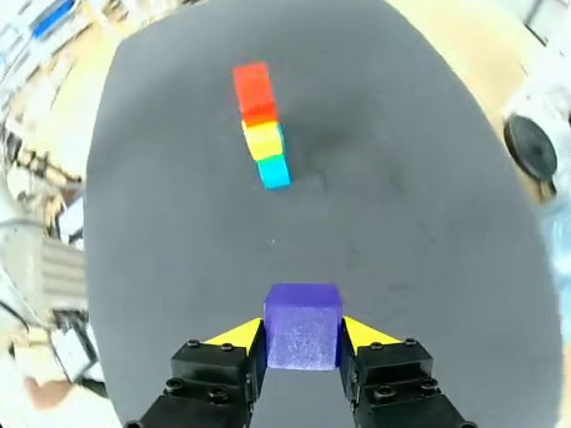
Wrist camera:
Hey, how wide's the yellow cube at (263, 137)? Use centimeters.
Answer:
3.2 centimeters
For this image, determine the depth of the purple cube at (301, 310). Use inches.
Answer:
3.5 inches
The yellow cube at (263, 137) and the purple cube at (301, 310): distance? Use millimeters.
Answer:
186 millimeters
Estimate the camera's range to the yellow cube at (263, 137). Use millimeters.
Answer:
232 millimeters
